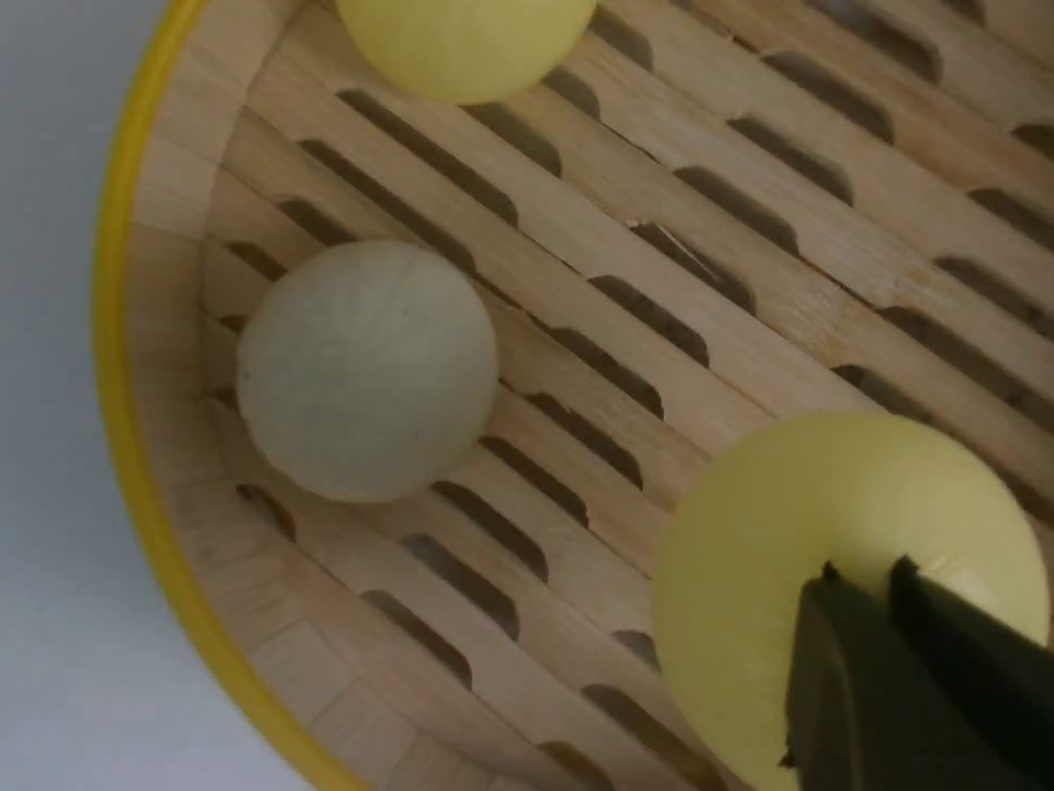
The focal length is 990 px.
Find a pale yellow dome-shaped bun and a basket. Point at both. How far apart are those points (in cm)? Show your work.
Pale yellow dome-shaped bun: at (855, 490), depth ≈ 11.8 cm
Basket: at (802, 210), depth ≈ 20.2 cm
Gap across the image ≈ 5.4 cm
Depth gap = 20.2 − 11.8 = 8.4 cm
Distance = √(gap across the image² + depth gap²) = √(5.4² + 8.4²) = 10.0 cm
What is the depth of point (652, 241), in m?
0.207
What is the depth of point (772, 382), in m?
0.201
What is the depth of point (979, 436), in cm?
19.3
